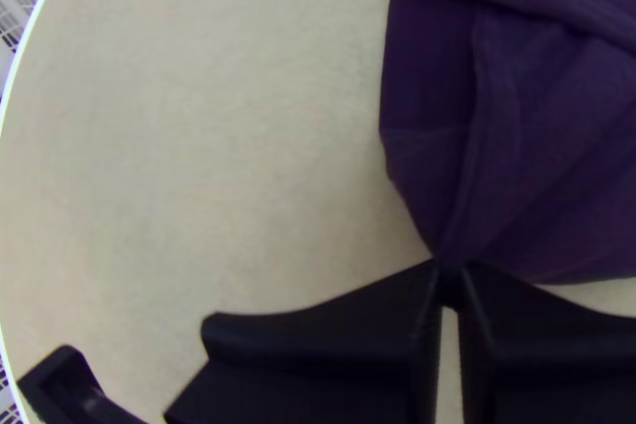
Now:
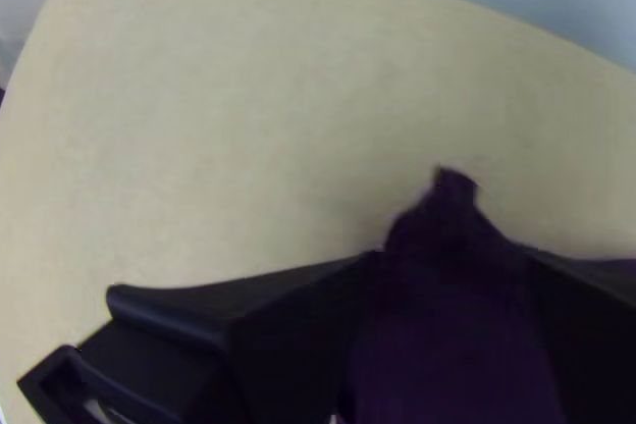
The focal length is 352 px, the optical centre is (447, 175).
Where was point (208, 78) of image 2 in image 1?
out of view
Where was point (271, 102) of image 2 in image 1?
out of view
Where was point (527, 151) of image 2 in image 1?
out of view
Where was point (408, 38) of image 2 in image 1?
out of view
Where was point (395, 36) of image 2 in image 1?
out of view
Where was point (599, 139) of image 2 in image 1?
out of view
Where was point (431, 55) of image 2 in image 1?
out of view
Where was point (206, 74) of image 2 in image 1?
out of view
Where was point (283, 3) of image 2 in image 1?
out of view
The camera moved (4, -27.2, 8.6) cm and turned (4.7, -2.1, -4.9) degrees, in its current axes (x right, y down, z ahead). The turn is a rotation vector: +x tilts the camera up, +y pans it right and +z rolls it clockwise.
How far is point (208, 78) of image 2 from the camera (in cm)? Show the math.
In image 1: out of view, so can't triangulate
Depth by eye ≈ 14.9 cm
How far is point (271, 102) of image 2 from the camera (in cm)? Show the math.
In image 1: out of view, so can't triangulate
Depth by eye ≈ 15.8 cm
